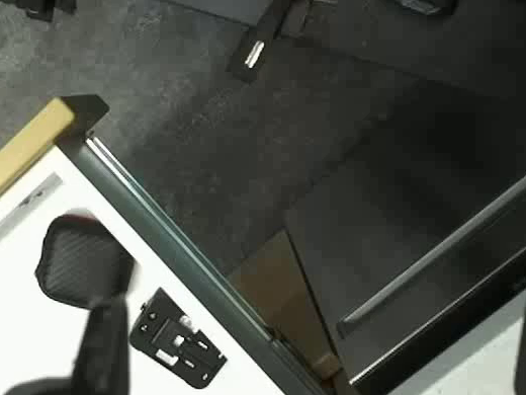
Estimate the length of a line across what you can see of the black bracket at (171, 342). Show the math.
True span ≈ 7.8 cm
Opposite edges: (140, 312), (210, 381)
Span in the image = sqrt((210 - 140)^2 + (381 - 312)^2) = 98 px
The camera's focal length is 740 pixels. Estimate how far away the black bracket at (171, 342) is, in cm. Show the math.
Depth = focal length * true span / span in the image = 740 * 7.8 / 98 = 58.9 cm
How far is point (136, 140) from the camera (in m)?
1.315
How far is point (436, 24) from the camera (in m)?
0.529
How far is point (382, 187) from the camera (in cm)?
90.5
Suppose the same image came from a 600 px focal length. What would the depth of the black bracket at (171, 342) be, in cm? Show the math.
Depth = focal length * true span / span in the image = 600 * 7.8 / 98 = 47.8 cm
